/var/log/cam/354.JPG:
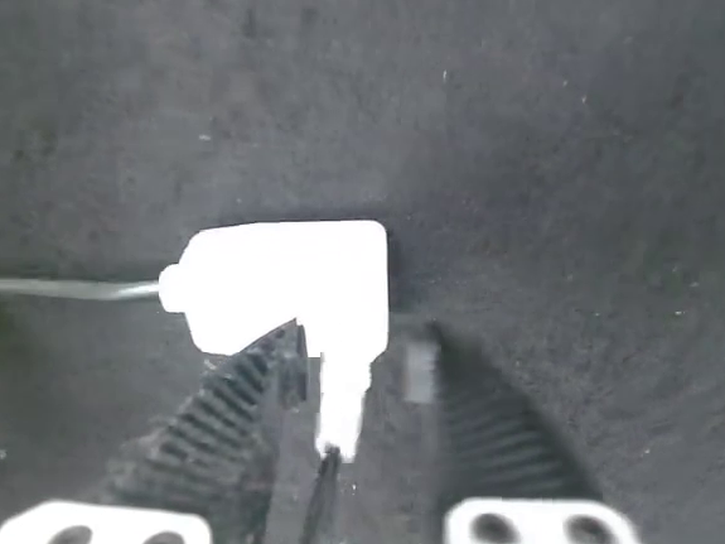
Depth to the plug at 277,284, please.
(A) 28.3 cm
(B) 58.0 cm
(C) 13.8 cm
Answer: C
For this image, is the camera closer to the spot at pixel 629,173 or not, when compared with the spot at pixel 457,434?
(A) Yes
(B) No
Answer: B
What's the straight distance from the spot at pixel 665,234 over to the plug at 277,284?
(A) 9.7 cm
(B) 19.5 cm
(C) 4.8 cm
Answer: A
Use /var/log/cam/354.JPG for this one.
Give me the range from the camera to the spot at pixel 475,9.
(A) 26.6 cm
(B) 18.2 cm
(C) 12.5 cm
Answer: C
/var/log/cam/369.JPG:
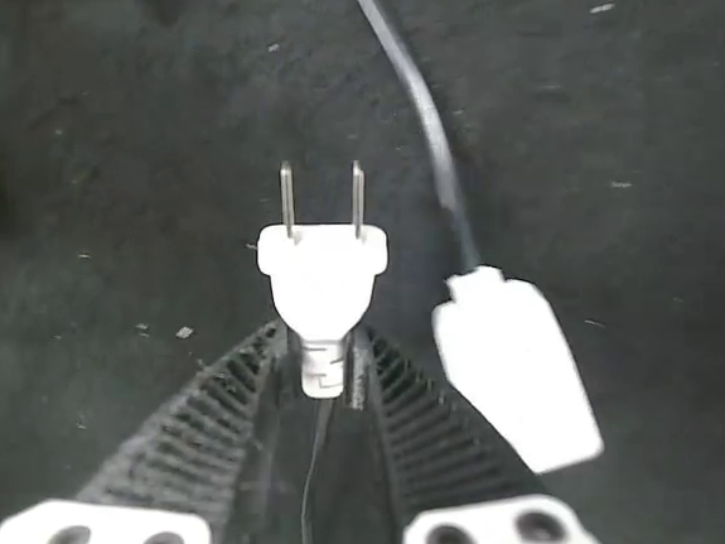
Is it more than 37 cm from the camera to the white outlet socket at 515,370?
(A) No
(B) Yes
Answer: A
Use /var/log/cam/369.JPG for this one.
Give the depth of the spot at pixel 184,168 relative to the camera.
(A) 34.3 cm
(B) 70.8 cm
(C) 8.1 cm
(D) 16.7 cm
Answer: D
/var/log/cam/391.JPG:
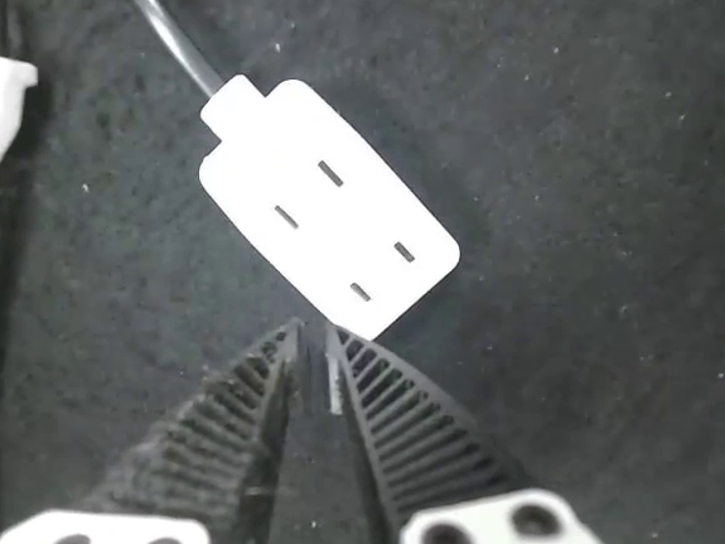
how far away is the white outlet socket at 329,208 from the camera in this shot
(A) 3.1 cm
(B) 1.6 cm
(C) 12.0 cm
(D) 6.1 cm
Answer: C
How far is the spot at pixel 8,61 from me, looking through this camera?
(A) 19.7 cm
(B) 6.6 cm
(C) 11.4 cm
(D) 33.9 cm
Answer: C
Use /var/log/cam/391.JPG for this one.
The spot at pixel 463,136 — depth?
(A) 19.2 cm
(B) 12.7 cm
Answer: B
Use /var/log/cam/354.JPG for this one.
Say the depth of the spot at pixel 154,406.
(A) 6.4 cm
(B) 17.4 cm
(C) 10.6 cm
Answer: B
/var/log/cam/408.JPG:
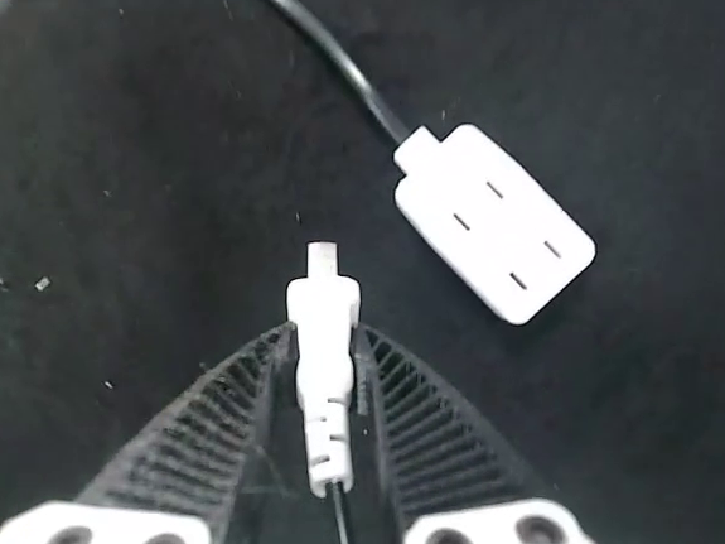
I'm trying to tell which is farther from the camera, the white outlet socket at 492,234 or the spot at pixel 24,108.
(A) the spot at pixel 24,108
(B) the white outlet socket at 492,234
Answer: A
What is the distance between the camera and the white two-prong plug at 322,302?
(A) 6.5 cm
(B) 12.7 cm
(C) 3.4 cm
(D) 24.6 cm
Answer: B
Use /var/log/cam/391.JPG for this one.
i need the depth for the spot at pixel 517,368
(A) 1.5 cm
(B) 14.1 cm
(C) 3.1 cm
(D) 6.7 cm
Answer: B
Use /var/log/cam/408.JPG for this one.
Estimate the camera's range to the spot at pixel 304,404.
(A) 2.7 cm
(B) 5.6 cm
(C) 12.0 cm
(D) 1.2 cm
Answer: C
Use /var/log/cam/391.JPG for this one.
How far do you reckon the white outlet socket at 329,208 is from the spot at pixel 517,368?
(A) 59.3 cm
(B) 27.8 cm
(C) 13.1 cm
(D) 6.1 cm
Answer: D
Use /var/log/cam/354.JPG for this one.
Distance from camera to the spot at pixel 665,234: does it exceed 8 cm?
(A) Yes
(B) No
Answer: A
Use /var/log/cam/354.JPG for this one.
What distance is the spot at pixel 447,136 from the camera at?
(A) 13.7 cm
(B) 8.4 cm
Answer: A
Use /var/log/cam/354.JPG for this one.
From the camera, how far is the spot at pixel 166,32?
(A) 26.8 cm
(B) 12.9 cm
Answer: B
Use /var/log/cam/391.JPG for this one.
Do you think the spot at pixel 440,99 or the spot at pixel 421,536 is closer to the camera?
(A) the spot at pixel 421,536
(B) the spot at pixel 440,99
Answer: A
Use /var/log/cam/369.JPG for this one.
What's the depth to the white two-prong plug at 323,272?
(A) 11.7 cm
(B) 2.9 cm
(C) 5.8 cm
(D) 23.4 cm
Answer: A
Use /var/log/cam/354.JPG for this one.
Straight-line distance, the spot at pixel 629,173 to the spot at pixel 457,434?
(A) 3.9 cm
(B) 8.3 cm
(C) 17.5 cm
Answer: B
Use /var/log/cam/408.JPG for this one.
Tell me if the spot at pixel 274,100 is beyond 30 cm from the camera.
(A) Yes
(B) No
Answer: B
